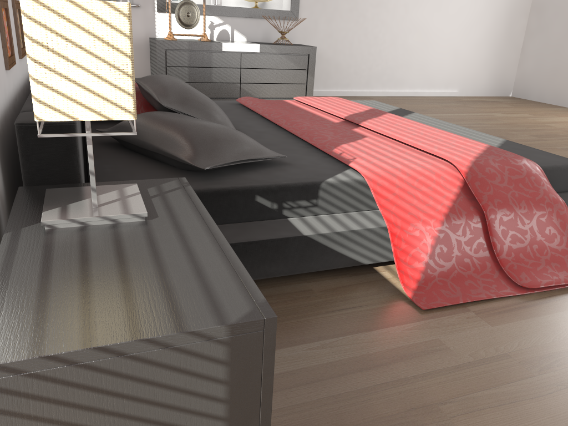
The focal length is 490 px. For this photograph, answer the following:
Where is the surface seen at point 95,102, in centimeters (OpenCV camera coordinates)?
(-35, -21, 92)

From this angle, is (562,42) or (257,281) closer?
(257,281)

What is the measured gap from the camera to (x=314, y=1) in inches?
225

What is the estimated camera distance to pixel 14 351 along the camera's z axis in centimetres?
61

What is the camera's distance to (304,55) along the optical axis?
5323 mm

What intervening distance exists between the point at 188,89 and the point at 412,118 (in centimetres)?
153

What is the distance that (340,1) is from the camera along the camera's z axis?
5817 mm

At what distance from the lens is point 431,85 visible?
22.0 feet

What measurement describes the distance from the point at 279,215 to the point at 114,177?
22.5 inches

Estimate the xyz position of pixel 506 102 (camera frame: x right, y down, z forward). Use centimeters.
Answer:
(299, -149, 660)

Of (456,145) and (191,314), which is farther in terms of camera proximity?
(456,145)

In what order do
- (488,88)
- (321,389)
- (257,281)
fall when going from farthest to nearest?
(488,88)
(257,281)
(321,389)

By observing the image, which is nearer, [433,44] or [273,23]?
[273,23]

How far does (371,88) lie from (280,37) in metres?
1.57

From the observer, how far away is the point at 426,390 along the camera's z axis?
1.21m

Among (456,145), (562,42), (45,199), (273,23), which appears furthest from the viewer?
(562,42)

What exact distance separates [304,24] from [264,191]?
15.2 ft

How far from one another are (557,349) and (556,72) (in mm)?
6305

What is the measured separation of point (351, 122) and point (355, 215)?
1035 millimetres

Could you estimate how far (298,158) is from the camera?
6.61 ft

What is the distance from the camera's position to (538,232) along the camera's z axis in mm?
1861

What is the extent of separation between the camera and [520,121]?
5.18m

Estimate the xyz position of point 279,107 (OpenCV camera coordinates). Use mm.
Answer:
(-25, -639, 2989)
